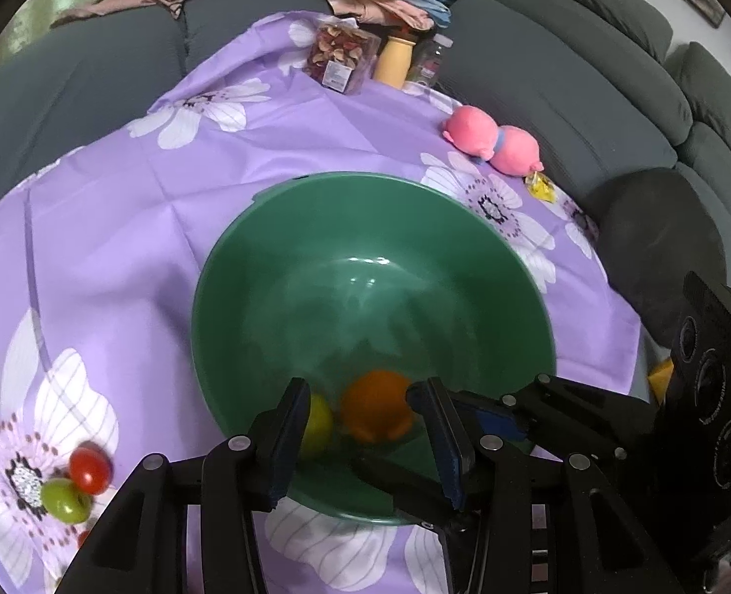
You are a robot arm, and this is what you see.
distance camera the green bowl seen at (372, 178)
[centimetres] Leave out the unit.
19.9
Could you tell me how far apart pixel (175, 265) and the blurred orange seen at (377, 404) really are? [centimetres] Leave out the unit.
18.1
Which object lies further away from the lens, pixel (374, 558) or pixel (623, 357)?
pixel (623, 357)
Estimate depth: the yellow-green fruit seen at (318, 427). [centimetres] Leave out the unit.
15.6
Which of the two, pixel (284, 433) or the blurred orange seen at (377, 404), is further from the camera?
blurred orange seen at (377, 404)
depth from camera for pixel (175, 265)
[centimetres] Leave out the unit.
20.5
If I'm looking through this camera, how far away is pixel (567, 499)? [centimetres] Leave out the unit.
5.2
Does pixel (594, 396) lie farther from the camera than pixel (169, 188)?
no
